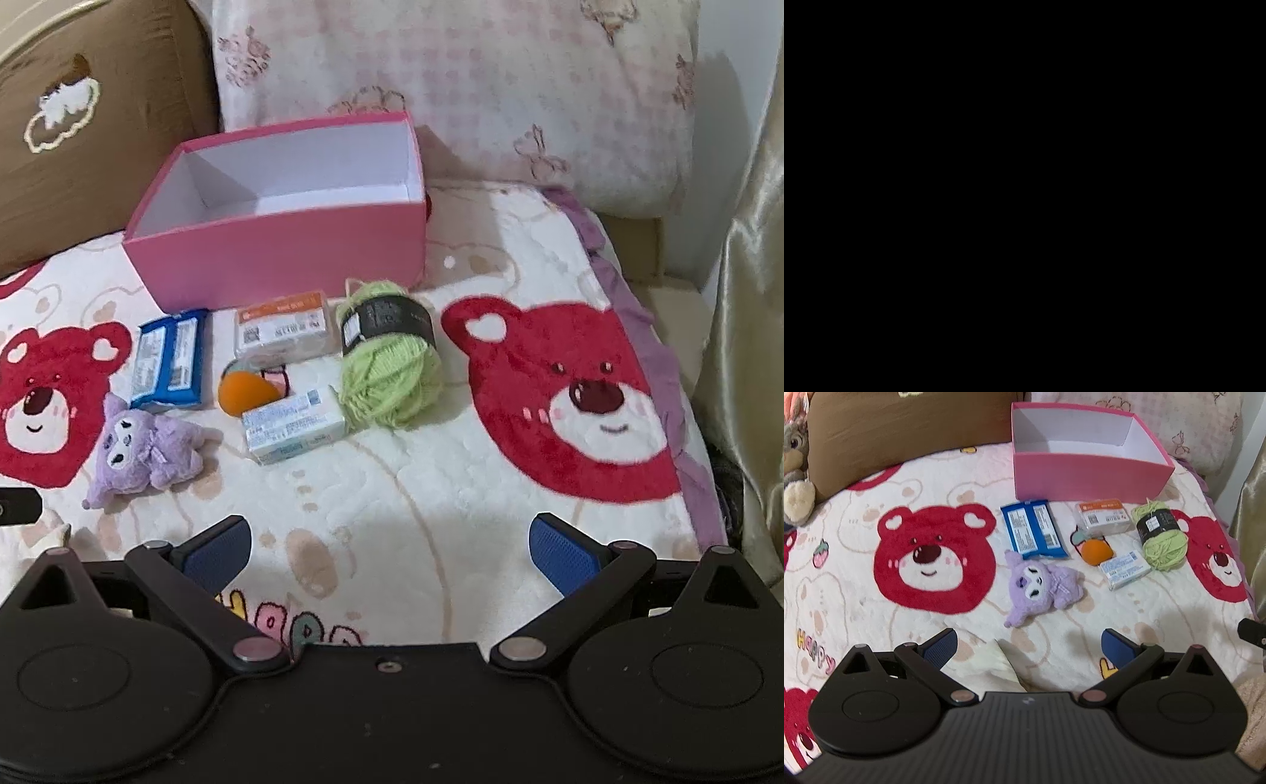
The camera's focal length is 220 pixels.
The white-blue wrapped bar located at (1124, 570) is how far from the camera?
31.7 cm
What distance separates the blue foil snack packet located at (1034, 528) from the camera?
35.5 cm
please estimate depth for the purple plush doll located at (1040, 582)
29.4 cm
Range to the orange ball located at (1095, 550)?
32.5 cm
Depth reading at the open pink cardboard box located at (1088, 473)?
32.5 cm
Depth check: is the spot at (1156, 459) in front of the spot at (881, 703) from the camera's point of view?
no
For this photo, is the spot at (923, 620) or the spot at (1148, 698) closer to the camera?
the spot at (1148, 698)
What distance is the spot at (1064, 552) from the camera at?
33.9 cm
